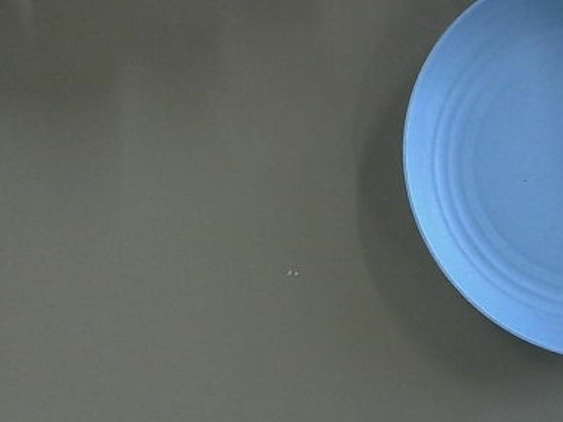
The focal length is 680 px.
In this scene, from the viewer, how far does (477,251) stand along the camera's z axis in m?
0.386

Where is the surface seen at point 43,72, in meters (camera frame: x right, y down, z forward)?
(-0.141, -0.082, 0.418)

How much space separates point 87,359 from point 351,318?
0.500 ft

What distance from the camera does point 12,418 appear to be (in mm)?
391

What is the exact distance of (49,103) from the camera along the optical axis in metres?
0.416

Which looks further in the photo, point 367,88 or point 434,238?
point 367,88

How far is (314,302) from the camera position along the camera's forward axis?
1.288 ft

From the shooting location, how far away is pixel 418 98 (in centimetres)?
38.7

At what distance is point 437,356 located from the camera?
1.265ft

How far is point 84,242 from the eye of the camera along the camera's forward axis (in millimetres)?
403

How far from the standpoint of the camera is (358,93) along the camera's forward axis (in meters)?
0.409

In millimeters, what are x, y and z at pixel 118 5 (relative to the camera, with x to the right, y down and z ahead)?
(-98, -124, 422)

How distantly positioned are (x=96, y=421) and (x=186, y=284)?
9.1 cm

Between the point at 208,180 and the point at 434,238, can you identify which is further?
the point at 208,180

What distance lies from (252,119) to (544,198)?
0.179 m

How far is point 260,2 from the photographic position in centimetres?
41.8

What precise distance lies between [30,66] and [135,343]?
177mm

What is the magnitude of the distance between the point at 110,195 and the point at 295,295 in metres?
0.123

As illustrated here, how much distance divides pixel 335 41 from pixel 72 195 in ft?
0.591

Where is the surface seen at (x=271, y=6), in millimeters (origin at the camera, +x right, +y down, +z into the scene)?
(-5, -124, 418)
